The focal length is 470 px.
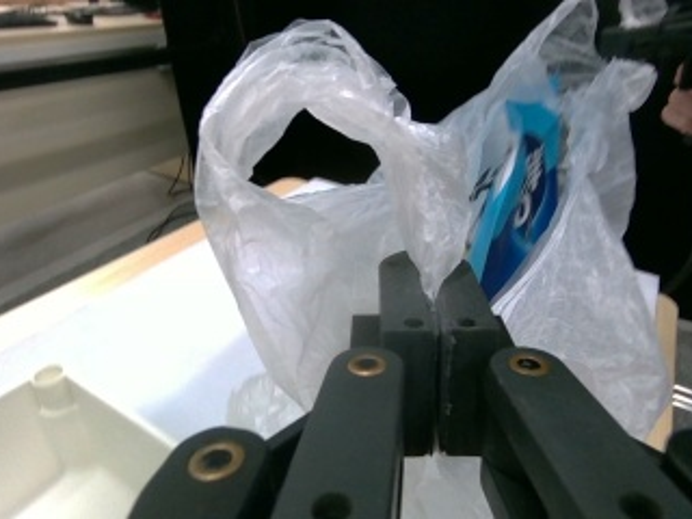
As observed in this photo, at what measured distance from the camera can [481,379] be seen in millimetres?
77

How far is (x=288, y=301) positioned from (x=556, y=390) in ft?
0.26

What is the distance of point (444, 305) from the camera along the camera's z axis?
0.284 feet

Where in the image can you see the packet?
(524,182)

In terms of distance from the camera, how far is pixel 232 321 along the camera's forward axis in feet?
1.51

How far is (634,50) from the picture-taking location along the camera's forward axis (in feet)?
1.07

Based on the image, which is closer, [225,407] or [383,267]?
[383,267]

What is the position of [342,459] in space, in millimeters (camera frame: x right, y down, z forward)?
(0, 23, 54)

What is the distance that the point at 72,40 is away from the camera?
4.549ft

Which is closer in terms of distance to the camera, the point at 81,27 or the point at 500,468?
the point at 500,468

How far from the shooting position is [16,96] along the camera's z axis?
54.56 inches

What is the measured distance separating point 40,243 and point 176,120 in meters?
0.67

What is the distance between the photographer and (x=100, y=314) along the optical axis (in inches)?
18.22

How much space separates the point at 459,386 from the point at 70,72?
1.27m

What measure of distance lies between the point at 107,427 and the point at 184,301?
0.660 ft

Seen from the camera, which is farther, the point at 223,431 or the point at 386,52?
the point at 386,52

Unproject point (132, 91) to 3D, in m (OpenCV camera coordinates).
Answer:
(-0.748, -0.593, 1.702)

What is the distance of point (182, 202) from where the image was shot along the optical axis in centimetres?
210.0
